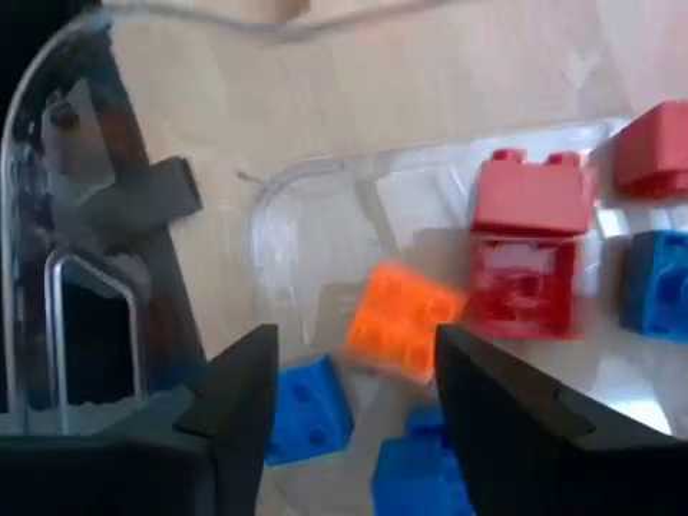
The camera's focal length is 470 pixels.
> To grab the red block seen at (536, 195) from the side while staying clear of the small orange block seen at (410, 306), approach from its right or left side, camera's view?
right
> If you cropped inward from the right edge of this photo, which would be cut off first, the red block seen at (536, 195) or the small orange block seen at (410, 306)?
the red block
